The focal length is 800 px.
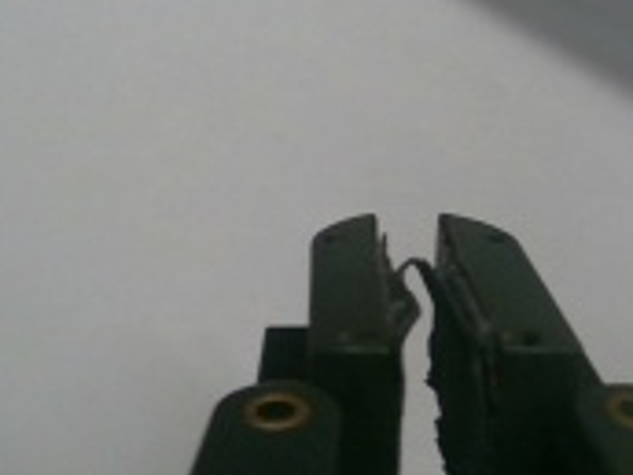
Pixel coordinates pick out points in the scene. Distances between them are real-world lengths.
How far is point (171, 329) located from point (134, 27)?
9.7cm

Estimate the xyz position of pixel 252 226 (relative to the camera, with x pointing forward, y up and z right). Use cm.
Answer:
(19.6, 0.3, -1.5)

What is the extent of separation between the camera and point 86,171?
0.682 feet

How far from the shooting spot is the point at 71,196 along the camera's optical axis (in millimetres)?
204

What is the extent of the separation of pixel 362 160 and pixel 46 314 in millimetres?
85

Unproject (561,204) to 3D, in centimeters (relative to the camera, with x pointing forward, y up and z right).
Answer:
(19.1, 0.8, 5.9)

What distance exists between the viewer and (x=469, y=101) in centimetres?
20.9

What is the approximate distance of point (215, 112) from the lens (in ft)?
0.703

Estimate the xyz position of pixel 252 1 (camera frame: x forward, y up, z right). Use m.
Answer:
(0.234, 0.069, -0.019)

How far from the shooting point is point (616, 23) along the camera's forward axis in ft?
0.714

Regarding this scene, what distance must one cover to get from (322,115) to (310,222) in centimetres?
3.3

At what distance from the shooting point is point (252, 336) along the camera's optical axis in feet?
0.592

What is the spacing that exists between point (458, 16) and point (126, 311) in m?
0.121

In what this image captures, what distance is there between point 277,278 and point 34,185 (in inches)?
2.75

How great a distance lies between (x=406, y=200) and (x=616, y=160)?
0.053 metres

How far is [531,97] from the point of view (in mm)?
208

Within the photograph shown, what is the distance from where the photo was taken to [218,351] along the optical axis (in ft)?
0.590

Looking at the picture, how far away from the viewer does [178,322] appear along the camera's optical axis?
18.5cm
